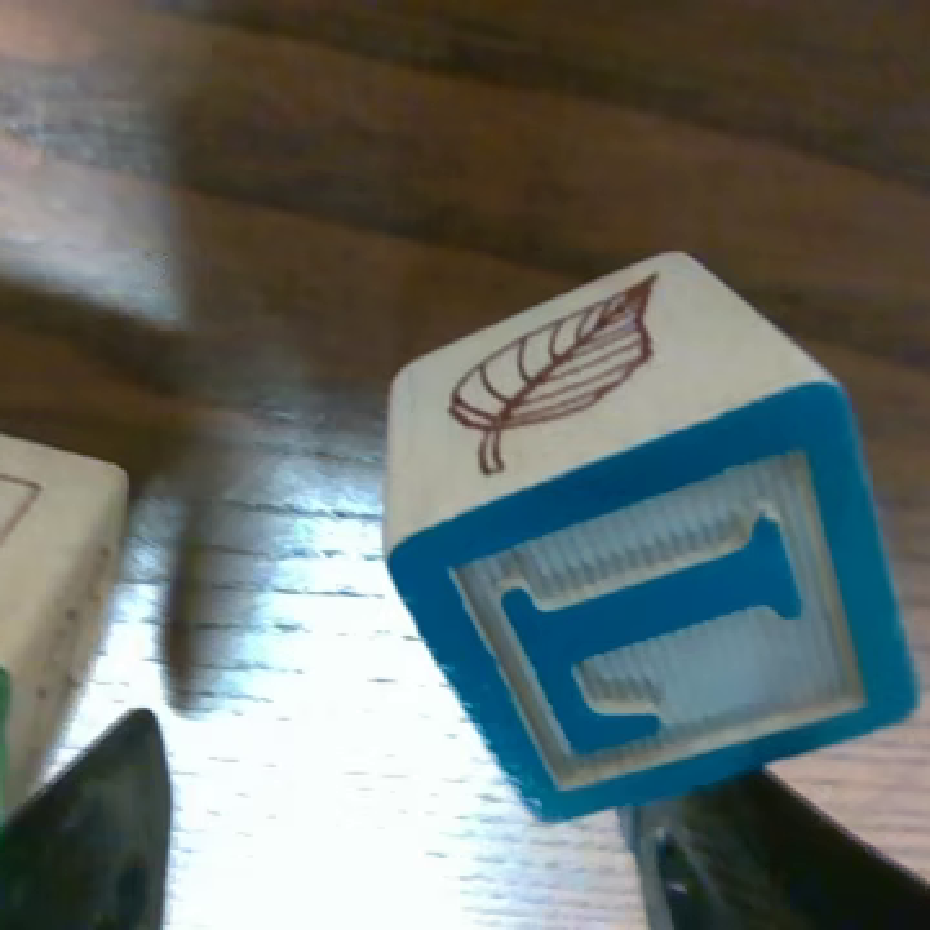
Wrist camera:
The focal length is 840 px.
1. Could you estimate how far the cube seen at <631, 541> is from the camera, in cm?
About 6 cm.
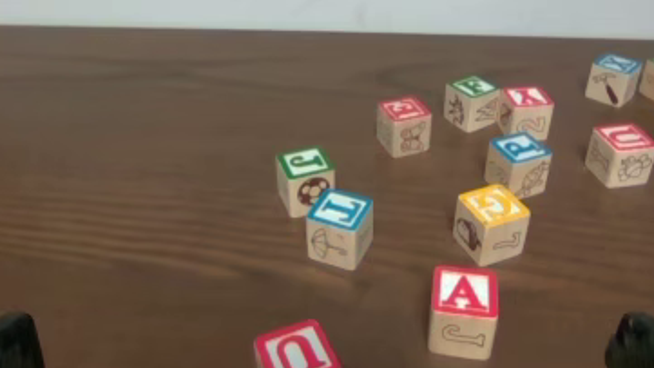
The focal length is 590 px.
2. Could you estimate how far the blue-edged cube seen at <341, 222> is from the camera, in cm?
About 32 cm.
